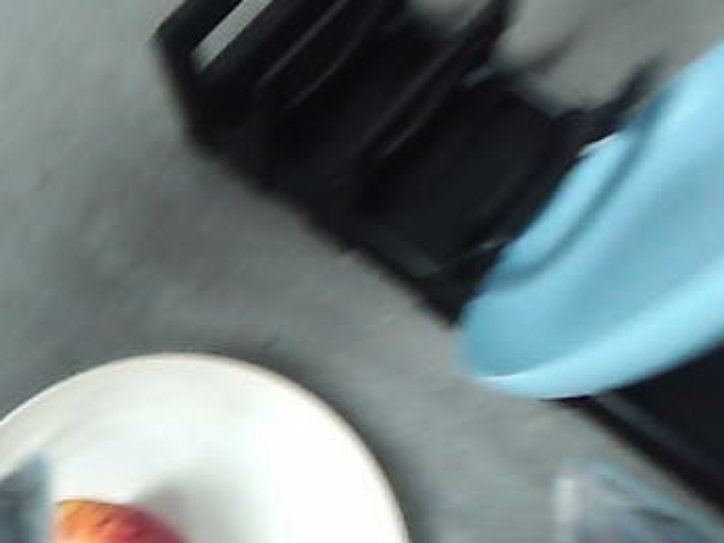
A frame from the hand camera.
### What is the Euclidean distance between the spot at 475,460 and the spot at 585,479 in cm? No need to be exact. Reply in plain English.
The distance is about 27 cm.

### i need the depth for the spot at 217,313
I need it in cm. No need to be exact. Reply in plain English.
Looks like 43 cm.

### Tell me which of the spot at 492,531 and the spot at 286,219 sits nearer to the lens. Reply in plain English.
the spot at 492,531

